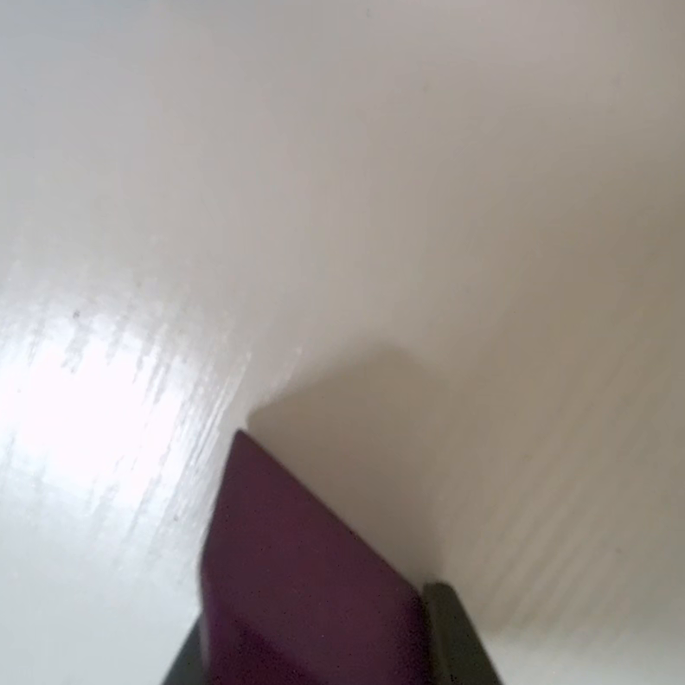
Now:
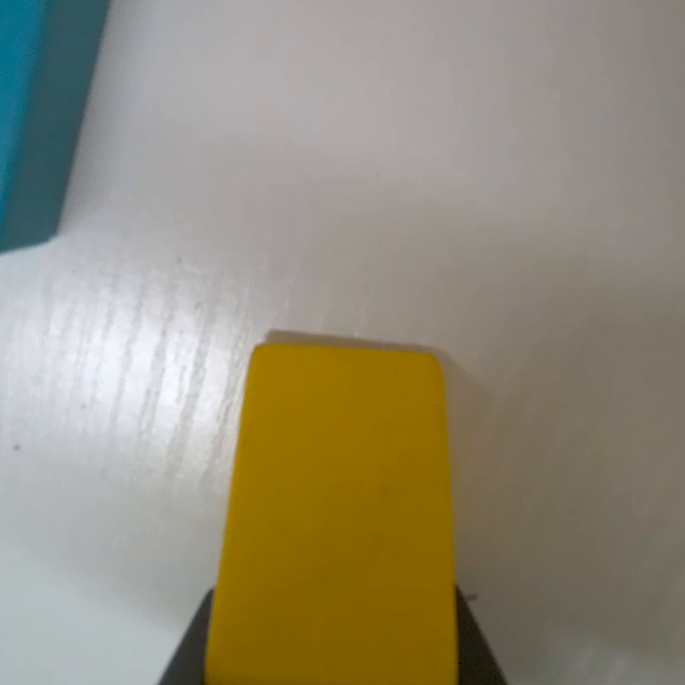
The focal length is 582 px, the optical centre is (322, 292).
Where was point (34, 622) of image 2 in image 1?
out of view
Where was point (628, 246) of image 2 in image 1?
out of view
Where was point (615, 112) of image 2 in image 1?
out of view
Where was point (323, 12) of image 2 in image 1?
out of view
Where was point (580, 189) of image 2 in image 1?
out of view
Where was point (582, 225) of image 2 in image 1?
out of view
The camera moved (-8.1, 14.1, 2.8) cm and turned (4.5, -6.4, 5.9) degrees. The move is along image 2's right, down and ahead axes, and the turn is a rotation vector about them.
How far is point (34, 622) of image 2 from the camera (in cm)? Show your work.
Match in image 1: out of view, so can't triangulate
Depth: about 10.8 cm
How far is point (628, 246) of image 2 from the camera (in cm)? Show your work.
Match in image 1: out of view, so can't triangulate
Depth: about 8.7 cm
